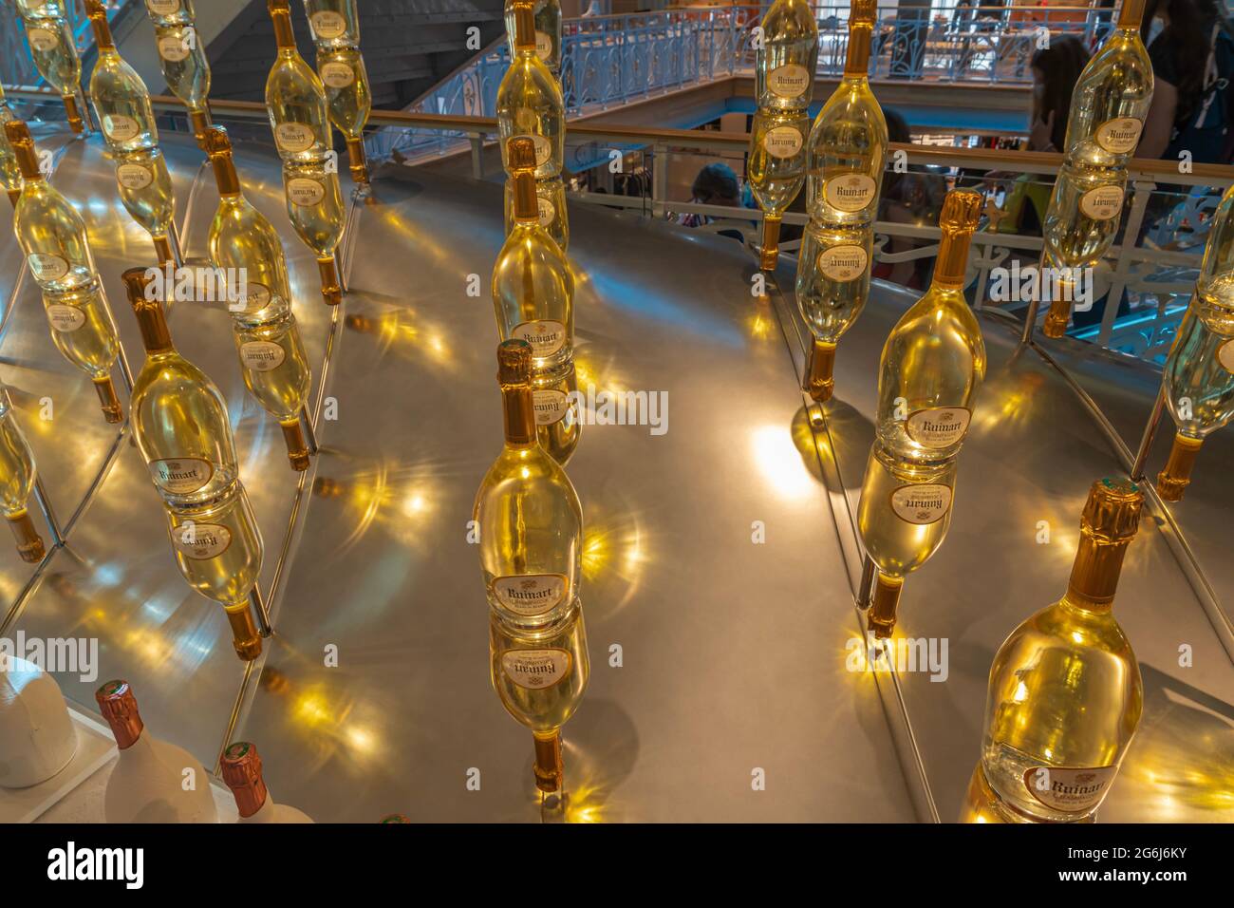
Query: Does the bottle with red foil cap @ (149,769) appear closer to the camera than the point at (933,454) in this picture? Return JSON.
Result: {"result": true}
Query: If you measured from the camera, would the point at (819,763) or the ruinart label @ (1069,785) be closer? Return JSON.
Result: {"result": "ruinart label @ (1069,785)"}
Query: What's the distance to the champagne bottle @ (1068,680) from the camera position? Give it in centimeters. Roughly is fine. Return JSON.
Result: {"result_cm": 99}
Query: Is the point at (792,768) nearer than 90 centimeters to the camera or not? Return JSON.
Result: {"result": false}
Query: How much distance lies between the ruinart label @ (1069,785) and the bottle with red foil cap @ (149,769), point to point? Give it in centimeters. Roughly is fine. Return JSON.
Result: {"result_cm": 74}
